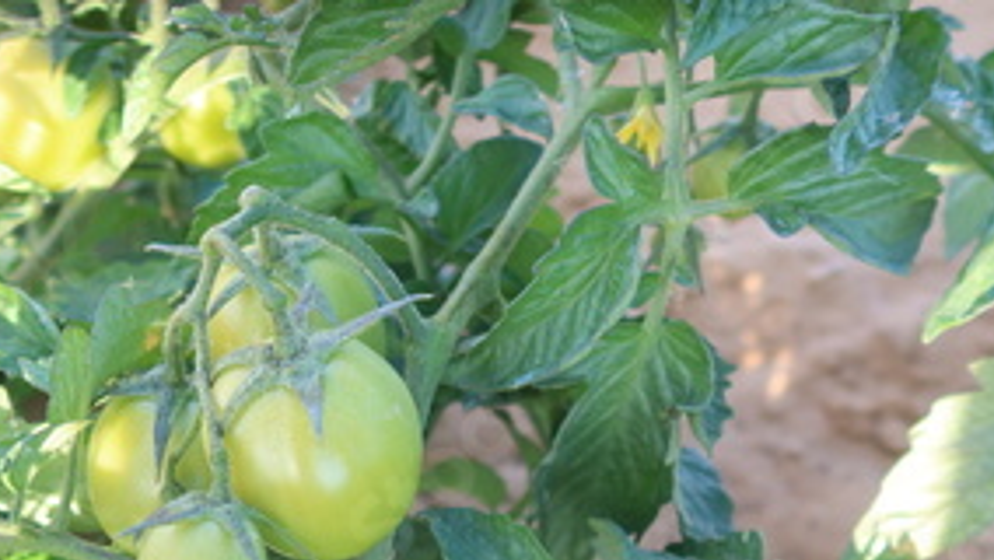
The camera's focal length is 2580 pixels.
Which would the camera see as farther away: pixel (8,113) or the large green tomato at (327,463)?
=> Pixel (8,113) is further.
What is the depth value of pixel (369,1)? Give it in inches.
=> 29.6 inches, roughly.
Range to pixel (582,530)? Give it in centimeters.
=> 85.6 centimeters or so.
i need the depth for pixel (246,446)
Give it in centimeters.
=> It's roughly 66.1 centimeters from the lens.
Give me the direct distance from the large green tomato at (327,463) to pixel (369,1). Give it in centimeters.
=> Around 17.0 centimeters, point to point.
